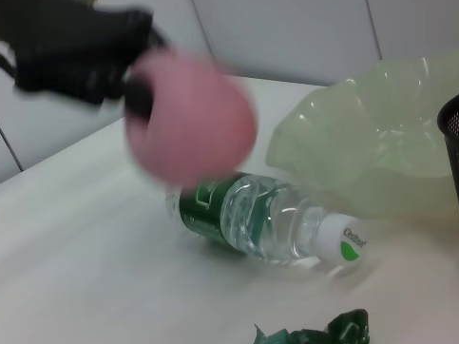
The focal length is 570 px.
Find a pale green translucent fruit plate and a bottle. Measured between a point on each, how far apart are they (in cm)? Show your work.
Pale green translucent fruit plate: pixel (362, 142), depth: about 51.7 cm
Bottle: pixel (261, 216), depth: about 40.3 cm
Offset in the image plane: about 12.1 cm
Depth offset = 51.7 - 40.3 = 11.4 cm
Straight-line distance = sqrt(offset in the image plane^2 + depth offset^2) = sqrt(12.1^2 + 11.4^2) = 16.6 cm
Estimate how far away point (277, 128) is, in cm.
50.8
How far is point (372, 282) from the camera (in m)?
0.371
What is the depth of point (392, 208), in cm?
39.6
